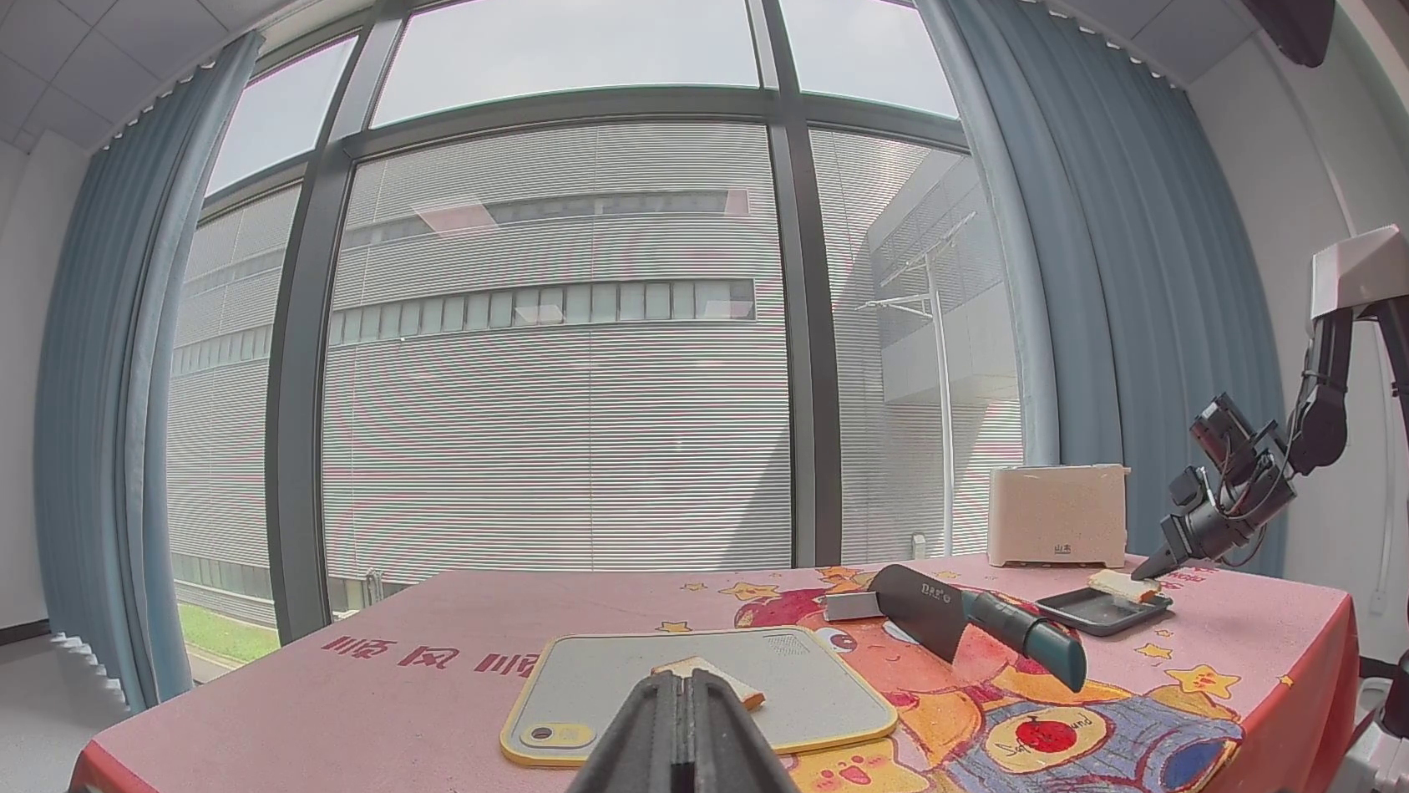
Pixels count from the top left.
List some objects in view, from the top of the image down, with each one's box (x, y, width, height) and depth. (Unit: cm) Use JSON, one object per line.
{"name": "white toaster", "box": [987, 464, 141, 103], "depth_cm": 54.7}
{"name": "black knife", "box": [825, 564, 262, 128], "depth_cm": 34.8}

